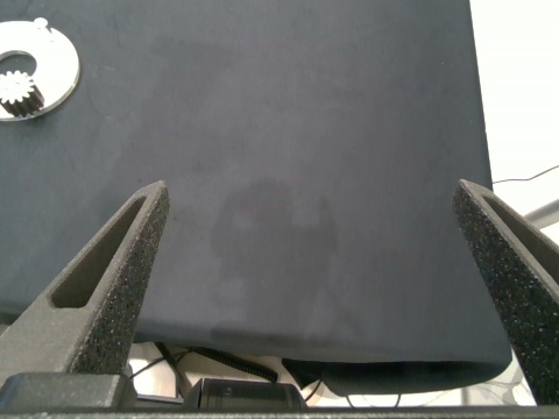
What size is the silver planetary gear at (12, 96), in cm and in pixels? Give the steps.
Physical size: about 3.8 cm
Endpoints: (0, 104), (34, 83)
Size in the image = sqrt((34 - 0)^2 + (104 - 83)^2) = 40 px
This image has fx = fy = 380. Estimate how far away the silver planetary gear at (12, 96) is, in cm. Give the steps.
Depth = focal length * physical size / size in the image = 380 * 3.8 / 40 = 36.1 cm
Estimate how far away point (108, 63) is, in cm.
45.3
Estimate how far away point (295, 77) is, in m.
0.48
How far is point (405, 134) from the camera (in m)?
0.47
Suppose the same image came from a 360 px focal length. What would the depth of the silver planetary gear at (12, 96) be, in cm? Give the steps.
Depth = focal length * physical size / size in the image = 360 * 3.8 / 40 = 34.2 cm
